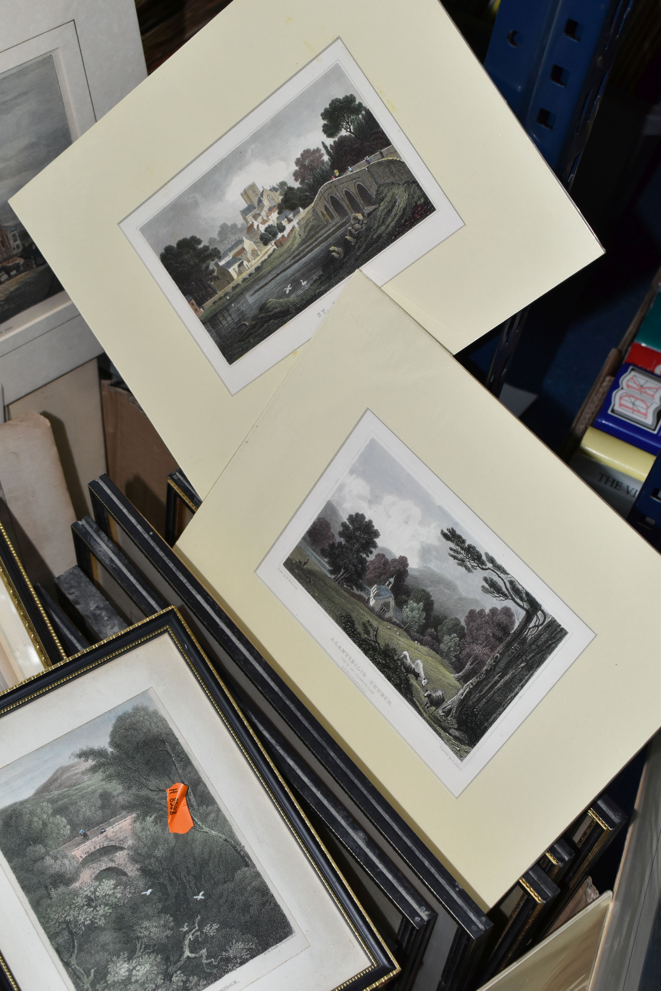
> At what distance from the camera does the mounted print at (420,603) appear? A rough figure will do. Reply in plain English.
The depth at the mounted print at (420,603) is 624 mm.
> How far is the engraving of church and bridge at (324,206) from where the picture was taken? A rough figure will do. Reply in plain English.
The estimated depth of the engraving of church and bridge at (324,206) from the camera is 635 mm.
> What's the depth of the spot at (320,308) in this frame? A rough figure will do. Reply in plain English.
The spot at (320,308) lies at roughly 653 mm from the camera.
